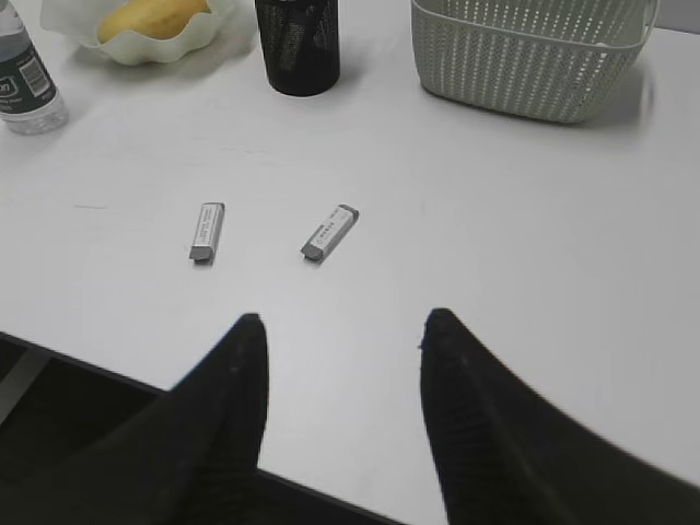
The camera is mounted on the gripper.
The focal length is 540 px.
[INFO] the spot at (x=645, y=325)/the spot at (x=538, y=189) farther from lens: the spot at (x=538, y=189)
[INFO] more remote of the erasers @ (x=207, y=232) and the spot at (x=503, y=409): the erasers @ (x=207, y=232)
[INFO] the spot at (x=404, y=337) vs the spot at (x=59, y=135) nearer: the spot at (x=404, y=337)
